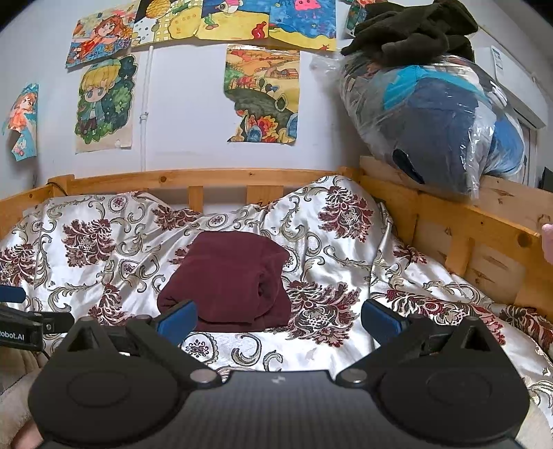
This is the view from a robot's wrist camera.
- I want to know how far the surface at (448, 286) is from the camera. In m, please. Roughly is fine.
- I'd estimate 0.40 m.
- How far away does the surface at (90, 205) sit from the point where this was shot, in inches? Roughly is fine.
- Roughly 23 in.
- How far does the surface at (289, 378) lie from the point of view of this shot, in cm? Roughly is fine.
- Its depth is about 6 cm.
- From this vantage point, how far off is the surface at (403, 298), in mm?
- 337 mm, roughly.
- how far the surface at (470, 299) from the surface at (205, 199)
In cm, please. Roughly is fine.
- Around 76 cm, point to point.
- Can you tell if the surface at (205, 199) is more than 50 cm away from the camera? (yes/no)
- Yes.
